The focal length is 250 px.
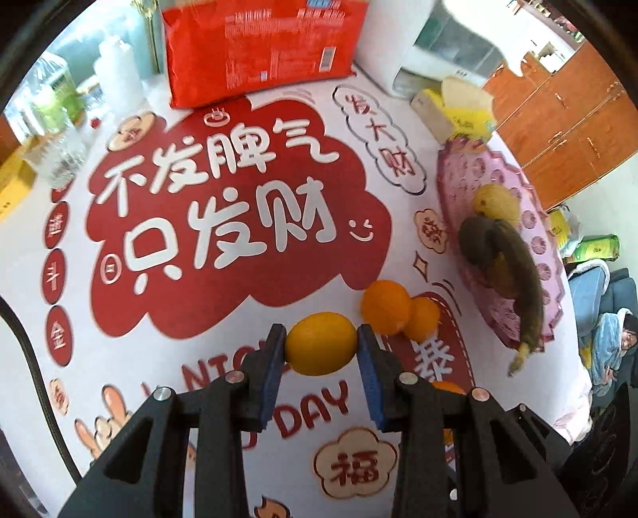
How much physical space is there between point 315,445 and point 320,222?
0.679ft

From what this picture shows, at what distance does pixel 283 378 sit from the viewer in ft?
0.612

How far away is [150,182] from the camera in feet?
0.672

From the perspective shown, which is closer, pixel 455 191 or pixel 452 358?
pixel 452 358

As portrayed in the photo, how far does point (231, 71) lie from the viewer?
210 millimetres

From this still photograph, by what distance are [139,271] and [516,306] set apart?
41.1cm

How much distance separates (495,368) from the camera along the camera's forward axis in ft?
0.770

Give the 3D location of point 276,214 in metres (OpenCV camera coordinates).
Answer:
(-0.038, -0.053, 0.225)

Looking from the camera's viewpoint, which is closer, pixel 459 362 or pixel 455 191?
pixel 459 362

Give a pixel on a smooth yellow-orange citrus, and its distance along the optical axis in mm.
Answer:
(320,343), 106 mm

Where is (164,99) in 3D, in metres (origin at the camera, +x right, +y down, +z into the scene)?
(-0.222, -0.250, 0.239)

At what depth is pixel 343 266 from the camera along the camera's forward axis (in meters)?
0.225

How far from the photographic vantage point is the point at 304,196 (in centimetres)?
23.7

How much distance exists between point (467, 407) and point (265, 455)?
0.178 metres

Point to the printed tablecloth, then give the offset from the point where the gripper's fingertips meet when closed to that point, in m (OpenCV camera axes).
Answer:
(119,358), offset (-0.177, 0.044, 0.025)

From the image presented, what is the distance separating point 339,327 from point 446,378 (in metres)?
0.188

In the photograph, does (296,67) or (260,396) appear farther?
(296,67)

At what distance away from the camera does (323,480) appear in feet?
0.539

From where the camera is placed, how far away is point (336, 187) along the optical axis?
9.80 inches
